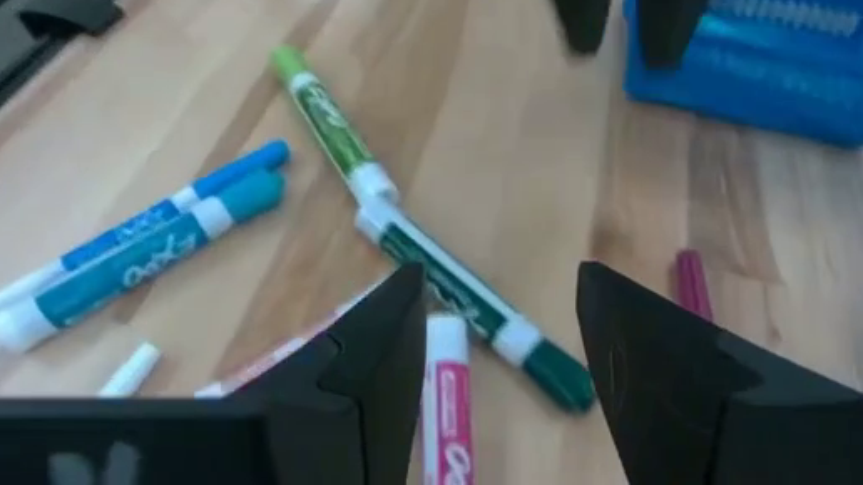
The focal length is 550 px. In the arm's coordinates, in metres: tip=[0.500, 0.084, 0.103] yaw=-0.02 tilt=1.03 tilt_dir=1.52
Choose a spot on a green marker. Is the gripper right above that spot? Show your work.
Green marker: at (465, 293)
Going straight down, the gripper lands at: (468, 417)
Offset right in the picture ≈ -0.001 m
Offset up in the picture ≈ 0.046 m
Picture right, in the arm's axes = (cos(yaw), sin(yaw)) = (cos(-0.02), sin(-0.02)) = (1.000, -0.020)
Picture up, in the arm's axes = (-sin(yaw), cos(yaw)) = (0.020, 1.000)
Move = offset right × picture right + offset up × picture up = -0.001 × (1.000, -0.020) + 0.046 × (0.020, 1.000) = (0.000, 0.046) m
Target = tip + move = (0.500, 0.084) + (0.000, 0.046) = (0.500, 0.130) m
Distance to move = √(0.000² + 0.046²) = 0.046 m
Lined up (within 0.02 m)? 0.046 ≥ 0.02, so no
